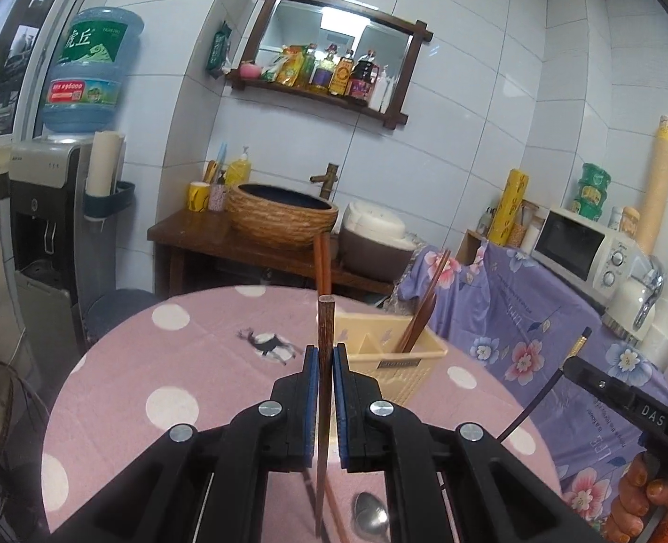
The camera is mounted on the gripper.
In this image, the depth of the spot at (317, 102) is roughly 105.7 cm.
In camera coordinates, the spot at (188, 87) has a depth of 68.4 cm.
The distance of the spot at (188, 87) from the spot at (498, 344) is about 137.9 cm.
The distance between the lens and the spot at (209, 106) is 92.3 cm.
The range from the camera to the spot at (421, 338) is 33.4 cm.
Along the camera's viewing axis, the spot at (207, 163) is 109.2 cm out.
